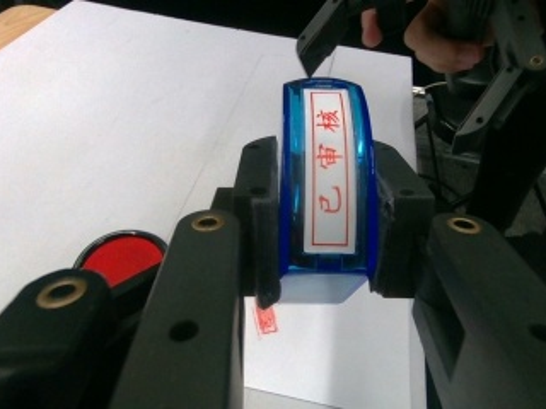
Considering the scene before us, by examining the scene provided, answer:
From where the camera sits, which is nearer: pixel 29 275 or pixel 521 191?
pixel 29 275

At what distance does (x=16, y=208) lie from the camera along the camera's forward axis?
0.304 meters

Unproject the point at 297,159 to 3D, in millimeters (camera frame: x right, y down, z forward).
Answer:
(6, -11, 94)

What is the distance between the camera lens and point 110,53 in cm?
46.6

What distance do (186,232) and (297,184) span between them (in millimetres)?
31

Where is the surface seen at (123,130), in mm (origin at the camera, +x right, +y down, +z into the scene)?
(-148, -74, 373)

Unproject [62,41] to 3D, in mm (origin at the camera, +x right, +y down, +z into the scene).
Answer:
(-265, -205, 476)

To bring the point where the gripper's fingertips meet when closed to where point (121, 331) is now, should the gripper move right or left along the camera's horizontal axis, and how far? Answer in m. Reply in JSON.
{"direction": "left", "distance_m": 0.037}

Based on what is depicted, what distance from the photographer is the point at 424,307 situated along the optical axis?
82mm

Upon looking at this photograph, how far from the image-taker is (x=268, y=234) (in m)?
0.086

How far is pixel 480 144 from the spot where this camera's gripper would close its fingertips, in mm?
106

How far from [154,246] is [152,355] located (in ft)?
0.771

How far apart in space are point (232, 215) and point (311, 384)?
18.4 cm

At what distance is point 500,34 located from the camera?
6.70 inches

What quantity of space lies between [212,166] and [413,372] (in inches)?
9.25

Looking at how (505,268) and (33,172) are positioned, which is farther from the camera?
(33,172)

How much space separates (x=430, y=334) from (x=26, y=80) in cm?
48.6

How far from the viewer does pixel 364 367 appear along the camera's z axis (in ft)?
0.774

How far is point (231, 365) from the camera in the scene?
1.93 inches

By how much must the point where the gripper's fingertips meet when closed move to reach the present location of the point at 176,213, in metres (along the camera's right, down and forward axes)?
(-0.089, 0.012, 0.202)

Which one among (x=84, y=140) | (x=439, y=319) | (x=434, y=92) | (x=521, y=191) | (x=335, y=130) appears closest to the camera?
(x=439, y=319)

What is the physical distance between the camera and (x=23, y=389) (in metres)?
0.045

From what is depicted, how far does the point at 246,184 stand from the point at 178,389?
0.170ft

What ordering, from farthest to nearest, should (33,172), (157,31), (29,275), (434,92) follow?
(434,92) → (157,31) → (33,172) → (29,275)

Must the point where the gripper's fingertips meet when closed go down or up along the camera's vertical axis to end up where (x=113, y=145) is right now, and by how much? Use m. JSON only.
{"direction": "up", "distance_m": 0.051}

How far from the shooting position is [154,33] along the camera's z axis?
0.507 m

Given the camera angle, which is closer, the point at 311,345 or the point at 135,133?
the point at 311,345
